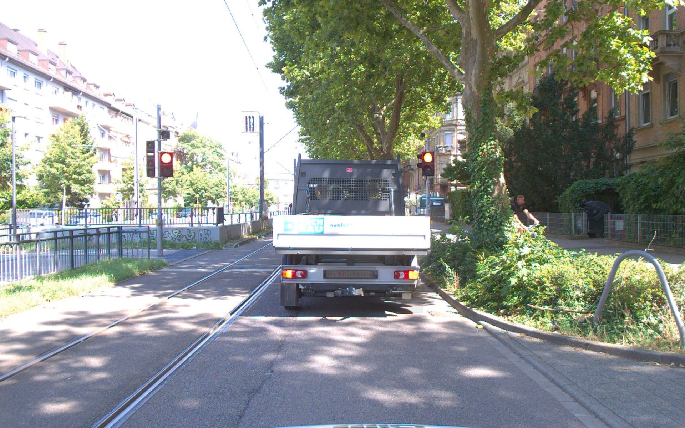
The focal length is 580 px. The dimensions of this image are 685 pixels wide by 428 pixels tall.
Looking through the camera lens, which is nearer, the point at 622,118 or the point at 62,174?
the point at 622,118

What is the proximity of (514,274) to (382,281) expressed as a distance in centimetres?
178

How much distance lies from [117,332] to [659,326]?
628cm

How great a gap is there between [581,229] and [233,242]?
46.4ft

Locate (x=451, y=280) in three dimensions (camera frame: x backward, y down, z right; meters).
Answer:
(-10.63, 1.24, 1.90)

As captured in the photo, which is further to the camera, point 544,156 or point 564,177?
point 564,177

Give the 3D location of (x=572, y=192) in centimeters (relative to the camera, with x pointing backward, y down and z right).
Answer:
(-2353, -72, 918)

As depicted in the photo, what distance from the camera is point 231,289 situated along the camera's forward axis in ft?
35.3

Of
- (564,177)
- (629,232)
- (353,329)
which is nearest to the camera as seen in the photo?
(353,329)

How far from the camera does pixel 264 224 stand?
36237mm

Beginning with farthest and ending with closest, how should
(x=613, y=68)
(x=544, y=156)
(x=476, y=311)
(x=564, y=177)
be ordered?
(x=564, y=177) → (x=544, y=156) → (x=613, y=68) → (x=476, y=311)

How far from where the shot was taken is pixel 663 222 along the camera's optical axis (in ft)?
60.0

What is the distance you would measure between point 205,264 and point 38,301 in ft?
23.0

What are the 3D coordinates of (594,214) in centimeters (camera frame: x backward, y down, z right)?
(-2327, 17, 994)

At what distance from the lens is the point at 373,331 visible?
7316 mm

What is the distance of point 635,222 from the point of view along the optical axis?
61.0 ft

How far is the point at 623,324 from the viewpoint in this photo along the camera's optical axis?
254 inches

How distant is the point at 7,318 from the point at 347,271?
468 cm

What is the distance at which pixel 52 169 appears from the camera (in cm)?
4680

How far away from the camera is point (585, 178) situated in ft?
89.6

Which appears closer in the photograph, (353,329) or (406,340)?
(406,340)

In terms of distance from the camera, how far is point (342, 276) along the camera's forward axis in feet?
26.5

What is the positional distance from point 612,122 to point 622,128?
3999mm
